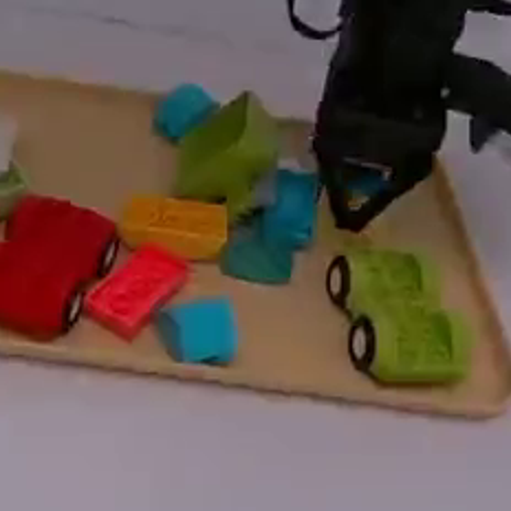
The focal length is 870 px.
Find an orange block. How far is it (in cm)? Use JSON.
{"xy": [172, 225], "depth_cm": 51.2}
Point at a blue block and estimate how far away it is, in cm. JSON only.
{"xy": [201, 327], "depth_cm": 45.2}
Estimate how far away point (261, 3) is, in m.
0.747
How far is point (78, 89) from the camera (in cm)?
64.6
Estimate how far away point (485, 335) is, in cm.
50.9
